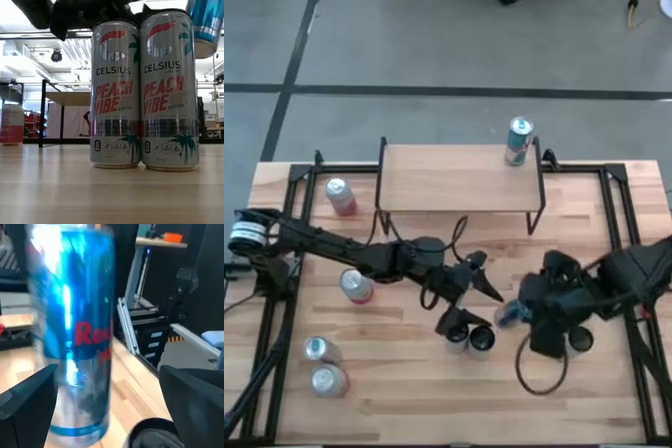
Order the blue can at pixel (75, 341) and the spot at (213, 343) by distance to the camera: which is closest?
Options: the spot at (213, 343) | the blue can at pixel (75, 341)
the blue can at pixel (75, 341)
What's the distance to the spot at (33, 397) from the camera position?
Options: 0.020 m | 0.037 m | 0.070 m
0.070 m
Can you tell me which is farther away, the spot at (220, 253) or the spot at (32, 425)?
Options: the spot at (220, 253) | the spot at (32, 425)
the spot at (220, 253)
